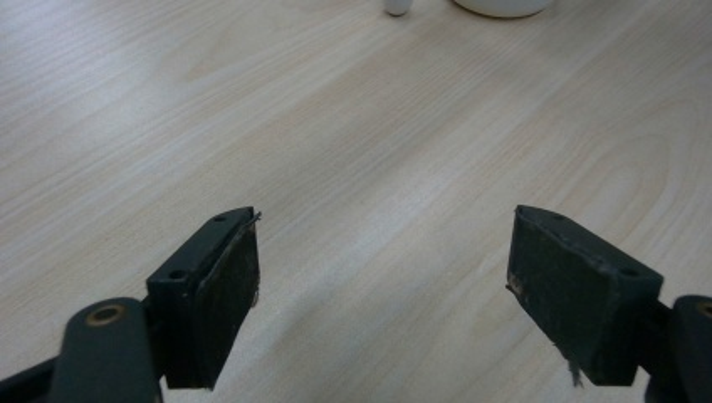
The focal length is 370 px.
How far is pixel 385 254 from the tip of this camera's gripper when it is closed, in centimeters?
2.6

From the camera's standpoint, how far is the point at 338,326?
0.12 metres

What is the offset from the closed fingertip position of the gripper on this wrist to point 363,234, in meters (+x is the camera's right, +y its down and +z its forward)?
(-0.007, 0.005, 0.027)

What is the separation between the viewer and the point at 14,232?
0.14 meters

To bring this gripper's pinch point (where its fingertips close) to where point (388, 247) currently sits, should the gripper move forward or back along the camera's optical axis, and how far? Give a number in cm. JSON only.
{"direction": "forward", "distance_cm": 2.4}

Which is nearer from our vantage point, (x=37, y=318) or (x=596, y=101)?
(x=37, y=318)

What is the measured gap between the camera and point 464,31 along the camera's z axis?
202 mm

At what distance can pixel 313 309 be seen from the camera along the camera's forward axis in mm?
127

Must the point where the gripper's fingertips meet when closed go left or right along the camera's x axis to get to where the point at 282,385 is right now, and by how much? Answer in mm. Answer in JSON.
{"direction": "left", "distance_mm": 33}

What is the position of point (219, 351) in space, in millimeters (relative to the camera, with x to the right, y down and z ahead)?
(-29, 32, 76)

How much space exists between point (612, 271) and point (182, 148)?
6.40 inches

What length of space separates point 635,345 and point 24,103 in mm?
253

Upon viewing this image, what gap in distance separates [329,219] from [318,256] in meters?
0.02

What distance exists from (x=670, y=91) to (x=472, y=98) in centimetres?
9.7

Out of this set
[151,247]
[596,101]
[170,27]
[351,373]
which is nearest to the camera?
[351,373]

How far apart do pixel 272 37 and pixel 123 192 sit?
0.370ft

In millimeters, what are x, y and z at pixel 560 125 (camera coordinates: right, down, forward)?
(94, -35, 167)

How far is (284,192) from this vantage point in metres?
0.15

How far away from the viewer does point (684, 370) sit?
0.05 metres

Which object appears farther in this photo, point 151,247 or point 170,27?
point 170,27

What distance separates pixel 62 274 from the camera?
0.441ft

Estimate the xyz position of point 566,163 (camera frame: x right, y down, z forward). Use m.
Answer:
(0.091, -0.016, 0.156)

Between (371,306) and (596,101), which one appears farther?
(596,101)

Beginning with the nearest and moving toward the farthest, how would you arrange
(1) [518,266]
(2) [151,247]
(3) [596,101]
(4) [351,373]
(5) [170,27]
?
(1) [518,266] < (4) [351,373] < (2) [151,247] < (3) [596,101] < (5) [170,27]

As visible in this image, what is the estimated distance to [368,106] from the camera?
0.571 ft

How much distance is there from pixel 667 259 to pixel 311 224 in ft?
0.44

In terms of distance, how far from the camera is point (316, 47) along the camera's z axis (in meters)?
0.20
